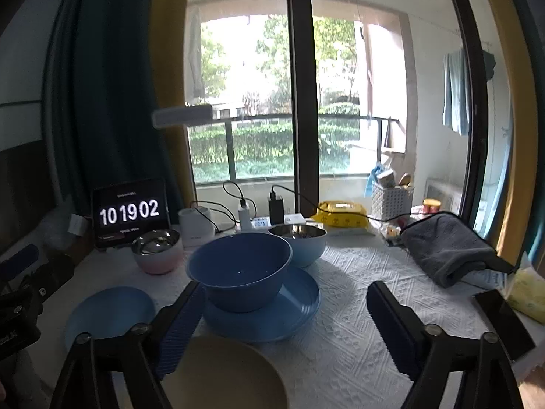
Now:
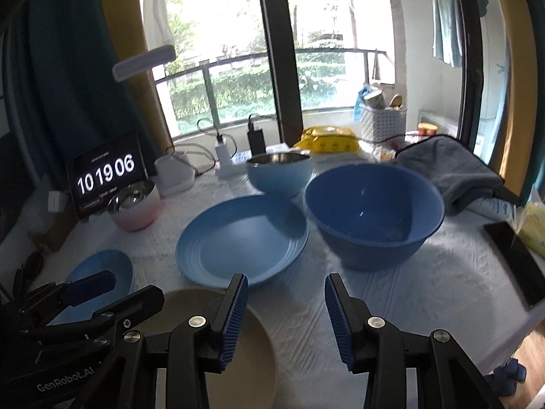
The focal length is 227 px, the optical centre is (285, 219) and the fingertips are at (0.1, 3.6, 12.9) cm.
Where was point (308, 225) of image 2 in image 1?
[320, 294]
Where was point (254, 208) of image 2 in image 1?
[271, 273]
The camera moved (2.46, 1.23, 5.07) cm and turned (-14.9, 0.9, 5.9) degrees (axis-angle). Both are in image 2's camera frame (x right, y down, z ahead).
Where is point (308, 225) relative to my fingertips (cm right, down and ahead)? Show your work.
Match in image 1: (320, 294)
Lens distortion: too large to triangulate
Estimated depth ≈ 30.5 cm
Right of the camera = (x − centre x) × depth ÷ focal length = (308 − 285) × 30.5 ÷ 227 = 3.1 cm
Down from the camera = (y − centre y) × depth ÷ focal length = (225 − 219) × 30.5 ÷ 227 = 0.8 cm
Offset = (right, down, depth) − fingertips = (3.1, 0.8, 30.5) − (0.1, 3.6, 12.9) = (3.0, -2.8, 17.6) cm
Between the fingers? no
